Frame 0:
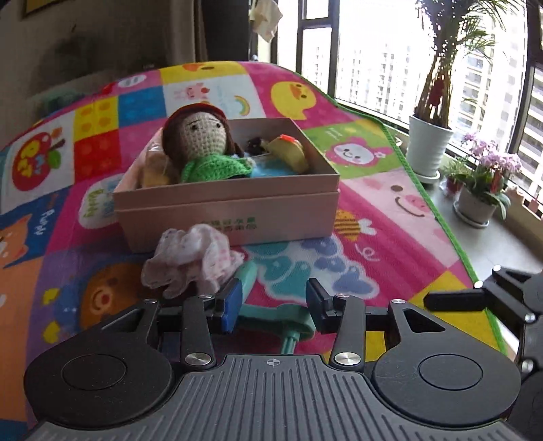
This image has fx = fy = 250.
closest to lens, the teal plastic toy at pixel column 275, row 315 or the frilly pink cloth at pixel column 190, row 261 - the teal plastic toy
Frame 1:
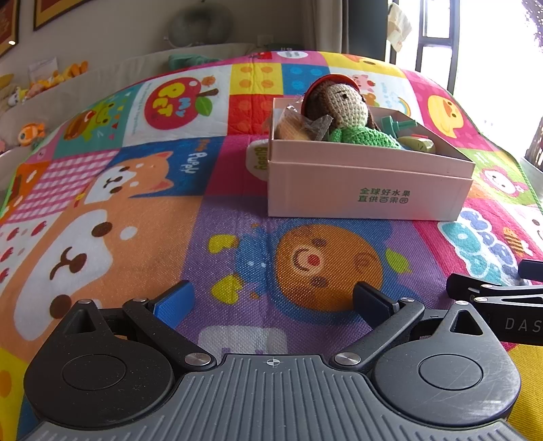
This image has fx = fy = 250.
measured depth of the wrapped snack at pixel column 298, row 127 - 22 centimetres
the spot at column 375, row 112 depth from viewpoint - 32 centimetres
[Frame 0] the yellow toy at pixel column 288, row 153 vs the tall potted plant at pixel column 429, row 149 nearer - the yellow toy
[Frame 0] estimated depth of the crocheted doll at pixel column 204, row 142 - 23 centimetres
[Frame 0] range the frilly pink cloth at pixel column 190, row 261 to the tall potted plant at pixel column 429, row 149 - 159 centimetres
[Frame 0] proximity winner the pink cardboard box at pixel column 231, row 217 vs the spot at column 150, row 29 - the pink cardboard box at pixel column 231, row 217
